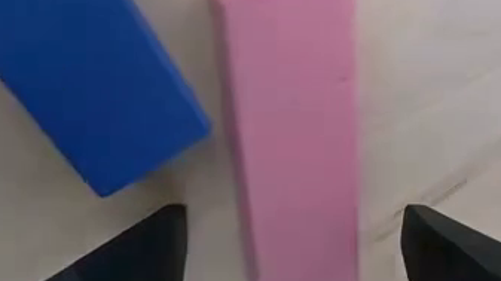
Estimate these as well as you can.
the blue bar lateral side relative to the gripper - Left
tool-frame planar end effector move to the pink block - Left: 0.1 inches / up: 0.9 inches
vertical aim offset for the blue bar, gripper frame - Up: 1.9 inches
